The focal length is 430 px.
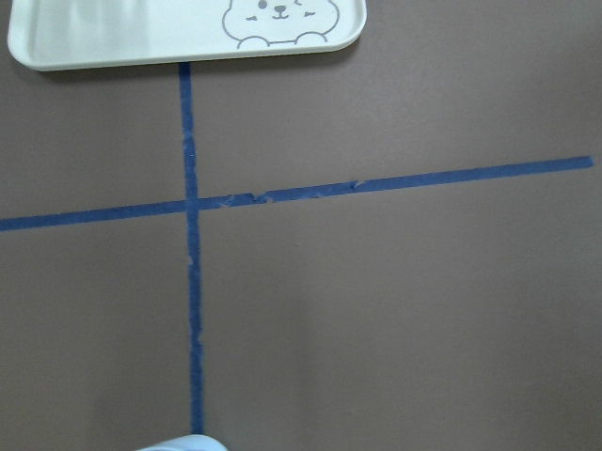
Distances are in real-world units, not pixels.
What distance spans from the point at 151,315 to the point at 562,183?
1.100 ft

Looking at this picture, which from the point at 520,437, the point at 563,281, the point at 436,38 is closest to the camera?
the point at 520,437

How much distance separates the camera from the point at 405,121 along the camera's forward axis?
36.1cm

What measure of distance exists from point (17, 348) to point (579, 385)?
0.411 m

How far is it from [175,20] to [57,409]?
12.97 inches

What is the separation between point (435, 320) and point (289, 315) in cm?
10.9

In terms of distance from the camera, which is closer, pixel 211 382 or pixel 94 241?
pixel 211 382

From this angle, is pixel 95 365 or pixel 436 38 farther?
pixel 436 38

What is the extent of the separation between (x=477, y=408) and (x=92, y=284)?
0.975ft

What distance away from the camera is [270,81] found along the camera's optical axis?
37.2cm

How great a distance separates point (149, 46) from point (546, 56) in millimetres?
345

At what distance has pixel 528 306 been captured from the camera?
0.323 metres

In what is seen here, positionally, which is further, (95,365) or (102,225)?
(102,225)

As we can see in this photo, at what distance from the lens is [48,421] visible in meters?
0.309

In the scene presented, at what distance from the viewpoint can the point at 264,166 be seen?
0.353m

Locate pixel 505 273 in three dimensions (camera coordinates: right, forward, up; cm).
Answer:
(15.4, 32.9, -3.8)

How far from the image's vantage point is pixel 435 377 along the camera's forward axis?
0.312 m

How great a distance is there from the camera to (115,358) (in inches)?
12.55

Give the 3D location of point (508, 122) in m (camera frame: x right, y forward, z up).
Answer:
(0.170, 0.359, 0.084)

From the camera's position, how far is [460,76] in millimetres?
370

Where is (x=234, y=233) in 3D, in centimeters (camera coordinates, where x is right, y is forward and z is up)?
(-5.3, 34.0, -0.7)

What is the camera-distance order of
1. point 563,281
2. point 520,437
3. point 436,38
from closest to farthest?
point 520,437 → point 563,281 → point 436,38

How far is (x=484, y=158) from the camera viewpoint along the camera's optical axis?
0.352 metres
